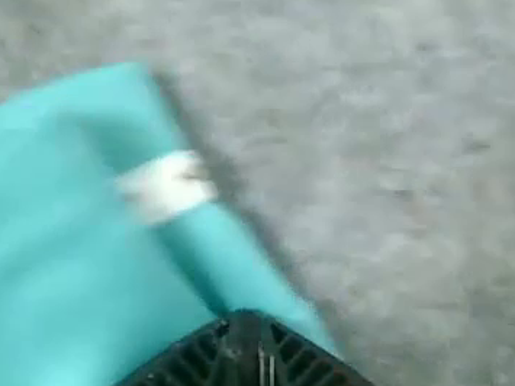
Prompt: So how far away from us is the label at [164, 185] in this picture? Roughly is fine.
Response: about 12 centimeters

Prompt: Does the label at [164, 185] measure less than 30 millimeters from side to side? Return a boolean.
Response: true

